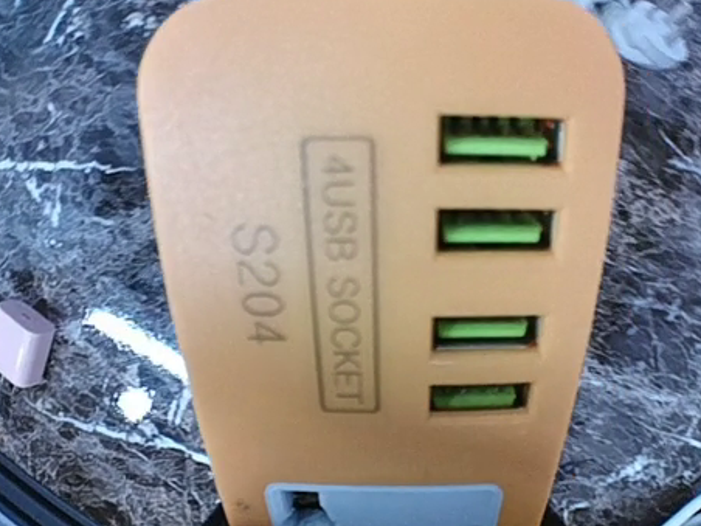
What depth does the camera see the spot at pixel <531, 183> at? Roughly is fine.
The camera is 5 cm from the spot at pixel <531, 183>.

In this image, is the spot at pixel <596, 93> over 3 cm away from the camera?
Yes

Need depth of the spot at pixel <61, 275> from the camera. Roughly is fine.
Its depth is about 32 cm.

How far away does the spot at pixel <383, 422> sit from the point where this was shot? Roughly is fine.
Maybe 7 cm.

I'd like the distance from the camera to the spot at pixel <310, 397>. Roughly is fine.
7 cm, roughly.

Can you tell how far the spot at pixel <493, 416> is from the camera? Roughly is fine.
That's 6 cm.

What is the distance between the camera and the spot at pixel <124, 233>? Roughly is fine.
Estimated at 30 cm.

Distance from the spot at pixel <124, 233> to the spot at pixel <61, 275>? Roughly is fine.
The distance is about 6 cm.

